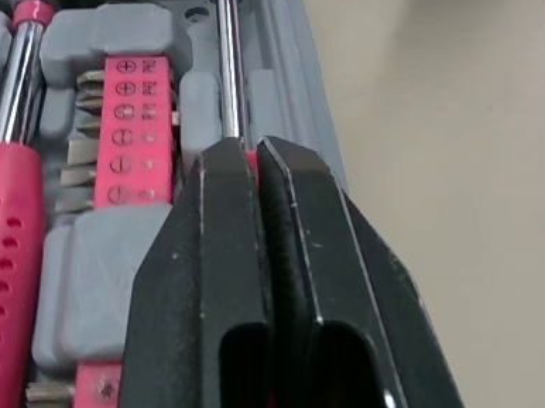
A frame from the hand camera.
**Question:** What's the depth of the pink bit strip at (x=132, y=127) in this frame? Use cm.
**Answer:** 11.9

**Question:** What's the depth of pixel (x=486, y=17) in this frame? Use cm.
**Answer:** 17.5

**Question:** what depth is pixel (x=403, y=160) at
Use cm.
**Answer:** 13.5

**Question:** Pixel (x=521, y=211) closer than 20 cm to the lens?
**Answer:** Yes

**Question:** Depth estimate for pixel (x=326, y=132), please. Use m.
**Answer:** 0.124

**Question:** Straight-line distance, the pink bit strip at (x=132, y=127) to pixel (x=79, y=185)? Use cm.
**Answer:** 1.7

